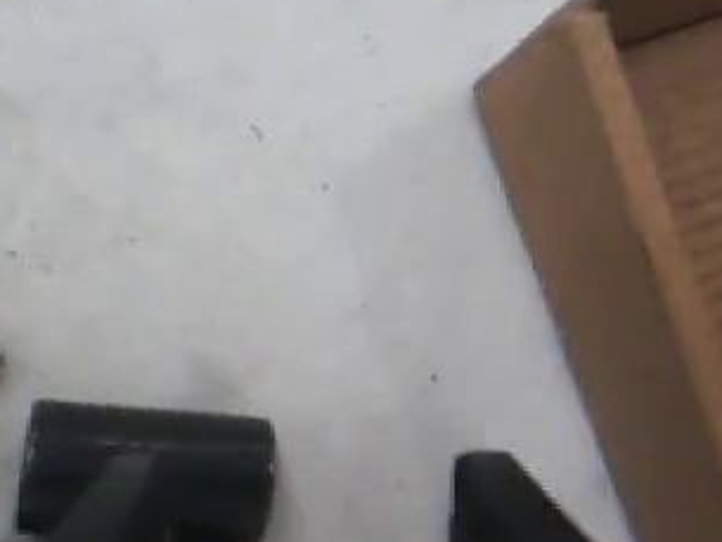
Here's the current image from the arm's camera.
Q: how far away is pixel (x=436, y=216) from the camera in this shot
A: 19.1 centimeters
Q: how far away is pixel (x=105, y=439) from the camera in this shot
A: 15.9 centimeters
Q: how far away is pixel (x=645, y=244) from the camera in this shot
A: 15.8 centimeters
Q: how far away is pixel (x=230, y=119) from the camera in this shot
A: 18.2 centimeters
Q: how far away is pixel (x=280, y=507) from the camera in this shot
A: 17.7 centimeters
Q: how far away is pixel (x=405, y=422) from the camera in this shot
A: 18.5 centimeters
